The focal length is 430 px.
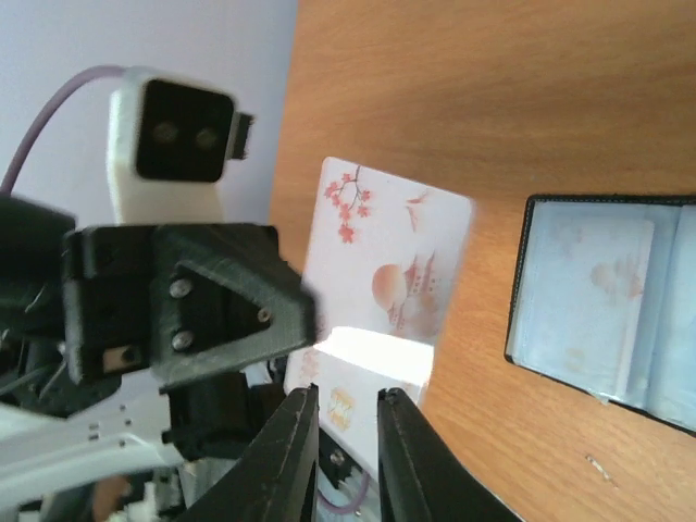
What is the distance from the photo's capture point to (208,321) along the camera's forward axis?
176 millimetres

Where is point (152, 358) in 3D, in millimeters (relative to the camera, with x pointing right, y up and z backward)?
(-81, -43, -180)

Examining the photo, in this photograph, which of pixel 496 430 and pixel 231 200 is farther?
pixel 231 200

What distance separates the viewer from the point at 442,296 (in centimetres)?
10.5

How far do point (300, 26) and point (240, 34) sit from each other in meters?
0.108

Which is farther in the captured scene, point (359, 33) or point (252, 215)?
point (252, 215)

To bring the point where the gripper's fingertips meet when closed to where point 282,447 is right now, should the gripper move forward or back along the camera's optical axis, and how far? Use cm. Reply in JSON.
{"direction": "back", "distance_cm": 2.8}

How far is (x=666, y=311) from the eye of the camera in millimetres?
189

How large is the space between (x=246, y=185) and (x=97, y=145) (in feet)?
0.718

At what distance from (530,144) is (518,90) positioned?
39 millimetres

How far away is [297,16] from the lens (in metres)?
0.609

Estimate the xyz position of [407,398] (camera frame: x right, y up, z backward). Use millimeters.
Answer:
(12, -27, -83)

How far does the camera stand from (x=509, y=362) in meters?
0.269

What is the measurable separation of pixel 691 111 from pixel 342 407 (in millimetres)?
204

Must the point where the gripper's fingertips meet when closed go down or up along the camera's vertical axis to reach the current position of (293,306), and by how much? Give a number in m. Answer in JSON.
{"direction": "up", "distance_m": 0.018}

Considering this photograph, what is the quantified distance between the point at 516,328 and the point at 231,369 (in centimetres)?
17.2

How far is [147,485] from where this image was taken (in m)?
1.291

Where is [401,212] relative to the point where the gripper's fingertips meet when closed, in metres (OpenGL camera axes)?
(0.014, 0.046, -0.017)

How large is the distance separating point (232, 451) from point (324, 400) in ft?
1.020

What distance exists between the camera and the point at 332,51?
509mm

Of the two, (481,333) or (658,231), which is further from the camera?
(481,333)

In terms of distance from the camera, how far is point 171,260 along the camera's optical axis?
0.168m

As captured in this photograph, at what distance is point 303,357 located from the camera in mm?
147

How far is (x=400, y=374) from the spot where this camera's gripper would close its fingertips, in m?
0.024

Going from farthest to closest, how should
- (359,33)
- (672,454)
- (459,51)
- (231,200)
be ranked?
(231,200) → (359,33) → (459,51) → (672,454)

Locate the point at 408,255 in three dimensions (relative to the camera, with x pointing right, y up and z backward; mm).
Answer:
(16, 1, -111)

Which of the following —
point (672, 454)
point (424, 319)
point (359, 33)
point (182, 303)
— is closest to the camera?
point (424, 319)
